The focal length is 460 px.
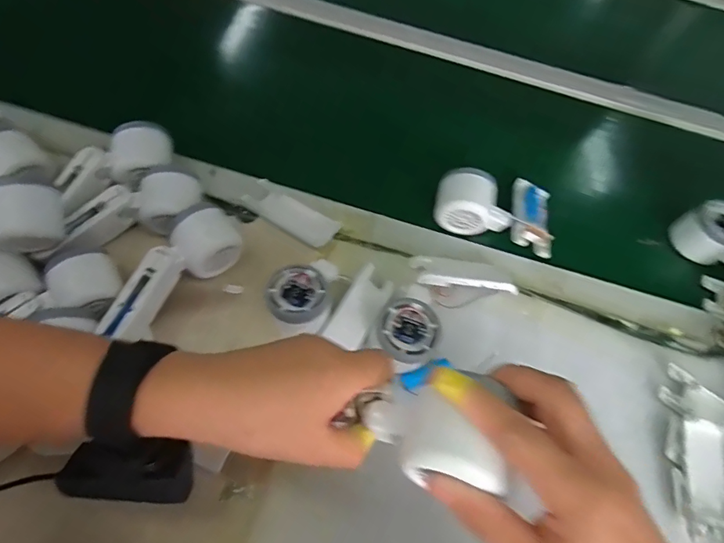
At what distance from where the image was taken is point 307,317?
0.40 meters

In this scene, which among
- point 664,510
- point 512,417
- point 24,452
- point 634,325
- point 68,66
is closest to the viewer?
point 512,417

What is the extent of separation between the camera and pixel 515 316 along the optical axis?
19.75 inches

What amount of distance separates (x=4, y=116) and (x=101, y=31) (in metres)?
0.41

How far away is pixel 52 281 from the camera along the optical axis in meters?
0.37

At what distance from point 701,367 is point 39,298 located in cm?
63.5

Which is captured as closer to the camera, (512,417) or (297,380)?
(512,417)

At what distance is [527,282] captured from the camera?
20.00 inches

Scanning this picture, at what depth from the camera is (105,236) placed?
429 mm

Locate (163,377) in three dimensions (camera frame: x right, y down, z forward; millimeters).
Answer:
(-105, 56, 236)

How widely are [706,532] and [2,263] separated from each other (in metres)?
0.64

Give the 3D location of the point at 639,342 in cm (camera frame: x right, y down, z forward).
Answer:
(28.0, 7.1, 49.2)

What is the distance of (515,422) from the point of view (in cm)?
22.1

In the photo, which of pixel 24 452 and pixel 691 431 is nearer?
pixel 24 452

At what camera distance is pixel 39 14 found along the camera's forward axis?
0.62 metres

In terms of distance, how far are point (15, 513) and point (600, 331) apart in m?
0.55

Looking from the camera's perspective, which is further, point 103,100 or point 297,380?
point 103,100

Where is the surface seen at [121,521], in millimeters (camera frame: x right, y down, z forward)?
(-192, 199, 355)

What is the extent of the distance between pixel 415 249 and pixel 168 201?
0.26 metres

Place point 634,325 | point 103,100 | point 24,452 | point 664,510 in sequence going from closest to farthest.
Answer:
point 24,452
point 664,510
point 634,325
point 103,100

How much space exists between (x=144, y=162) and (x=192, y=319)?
6.56 inches

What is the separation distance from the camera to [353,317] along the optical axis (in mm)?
439

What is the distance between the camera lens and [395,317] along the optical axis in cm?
41.7
